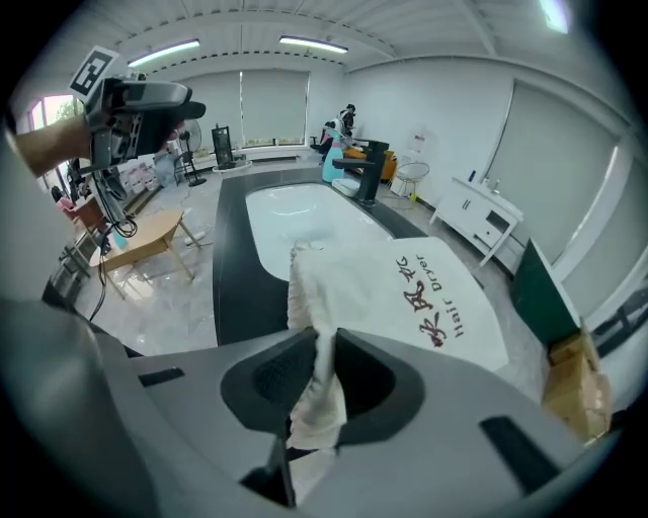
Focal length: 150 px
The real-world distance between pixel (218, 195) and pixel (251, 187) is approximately 2.28m.
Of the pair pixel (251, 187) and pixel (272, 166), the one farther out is pixel (272, 166).
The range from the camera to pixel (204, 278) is 1.01m.
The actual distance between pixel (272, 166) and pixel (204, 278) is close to 3.27m.
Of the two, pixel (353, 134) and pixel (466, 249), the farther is pixel (353, 134).
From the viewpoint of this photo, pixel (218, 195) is 2.06m away.
